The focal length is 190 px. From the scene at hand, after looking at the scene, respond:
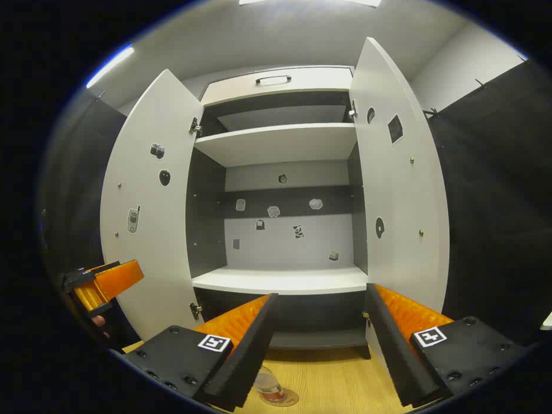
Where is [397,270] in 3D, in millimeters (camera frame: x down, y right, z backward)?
(120, 193, -244)

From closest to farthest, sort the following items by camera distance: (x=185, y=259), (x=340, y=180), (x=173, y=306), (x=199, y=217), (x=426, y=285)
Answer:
(x=426, y=285)
(x=173, y=306)
(x=185, y=259)
(x=199, y=217)
(x=340, y=180)

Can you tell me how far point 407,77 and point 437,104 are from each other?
2.905 feet

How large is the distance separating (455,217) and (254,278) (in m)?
1.126

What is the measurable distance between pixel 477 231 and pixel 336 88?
3.466 feet

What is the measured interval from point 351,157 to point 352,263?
1.599ft

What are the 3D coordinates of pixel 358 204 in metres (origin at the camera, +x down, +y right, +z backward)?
(-0.009, 0.270, -0.579)

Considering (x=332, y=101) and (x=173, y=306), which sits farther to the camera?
(x=332, y=101)

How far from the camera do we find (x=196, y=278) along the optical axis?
51.8 centimetres

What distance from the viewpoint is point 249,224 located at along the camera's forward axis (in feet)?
2.635

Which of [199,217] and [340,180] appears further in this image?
[340,180]

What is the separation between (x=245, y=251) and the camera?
79.0cm

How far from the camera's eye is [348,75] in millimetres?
451

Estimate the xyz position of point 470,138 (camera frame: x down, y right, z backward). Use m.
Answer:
(-0.483, 1.082, -0.578)

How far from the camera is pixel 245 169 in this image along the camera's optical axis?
0.841 m

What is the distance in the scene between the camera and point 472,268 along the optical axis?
0.552m

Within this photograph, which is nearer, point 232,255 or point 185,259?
point 185,259

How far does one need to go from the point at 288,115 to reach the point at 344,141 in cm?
25.3

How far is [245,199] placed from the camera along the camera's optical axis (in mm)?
817

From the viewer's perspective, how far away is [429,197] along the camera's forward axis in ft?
0.537

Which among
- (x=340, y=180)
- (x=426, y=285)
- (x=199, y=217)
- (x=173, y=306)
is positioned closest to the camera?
(x=426, y=285)

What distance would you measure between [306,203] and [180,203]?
0.492 meters

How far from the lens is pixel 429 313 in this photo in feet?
0.221
